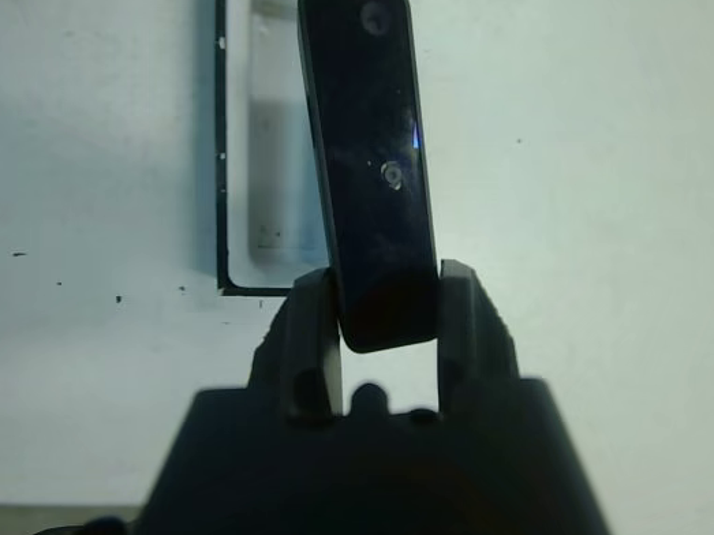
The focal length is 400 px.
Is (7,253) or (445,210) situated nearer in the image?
(7,253)

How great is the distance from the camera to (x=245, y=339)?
0.176 m

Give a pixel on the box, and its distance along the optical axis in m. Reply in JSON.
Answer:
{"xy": [265, 134], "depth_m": 0.157}

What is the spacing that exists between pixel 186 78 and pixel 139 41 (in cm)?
1.7

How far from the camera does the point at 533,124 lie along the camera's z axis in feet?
0.636

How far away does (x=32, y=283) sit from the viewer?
5.90 inches

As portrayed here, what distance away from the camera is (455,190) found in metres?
0.190

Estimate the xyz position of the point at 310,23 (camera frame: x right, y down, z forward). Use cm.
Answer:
(-1.1, -5.8, 10.0)

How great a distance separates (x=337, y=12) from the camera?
0.101m

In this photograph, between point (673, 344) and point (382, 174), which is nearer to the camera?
point (382, 174)

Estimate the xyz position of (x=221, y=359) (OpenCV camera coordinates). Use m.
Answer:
(-0.058, 0.040, 0.175)

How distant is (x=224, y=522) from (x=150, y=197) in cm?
13.6

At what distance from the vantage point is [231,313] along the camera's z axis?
0.564ft

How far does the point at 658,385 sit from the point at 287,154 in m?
0.290

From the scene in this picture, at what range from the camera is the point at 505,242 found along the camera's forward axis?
0.204 metres

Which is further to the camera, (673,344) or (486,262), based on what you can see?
(673,344)

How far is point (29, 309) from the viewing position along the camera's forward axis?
5.95 inches

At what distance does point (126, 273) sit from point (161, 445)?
3.02 inches
